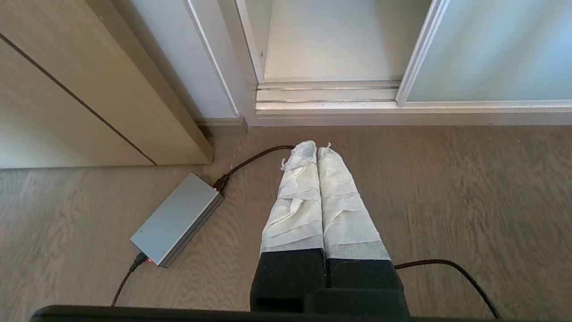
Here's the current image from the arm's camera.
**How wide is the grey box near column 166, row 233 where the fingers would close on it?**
roughly 10.7cm

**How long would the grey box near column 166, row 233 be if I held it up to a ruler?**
roughly 20.4cm

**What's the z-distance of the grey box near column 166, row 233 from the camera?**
roughly 66.3cm

